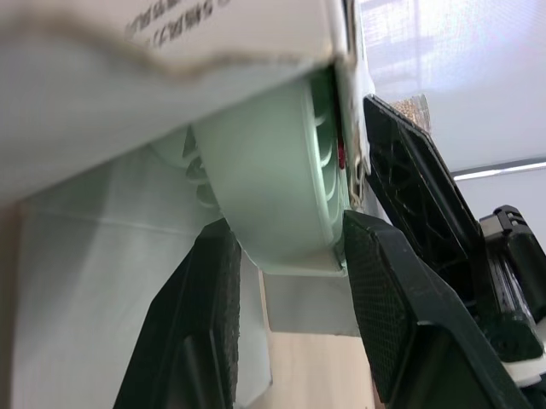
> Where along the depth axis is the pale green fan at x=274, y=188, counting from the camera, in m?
0.074
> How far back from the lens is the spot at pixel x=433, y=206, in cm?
12.6
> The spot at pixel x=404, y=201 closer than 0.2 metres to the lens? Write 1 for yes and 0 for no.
1
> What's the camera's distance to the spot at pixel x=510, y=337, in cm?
12.0
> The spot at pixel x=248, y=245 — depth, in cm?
8.6
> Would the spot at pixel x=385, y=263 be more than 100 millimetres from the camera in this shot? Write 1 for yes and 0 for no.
0
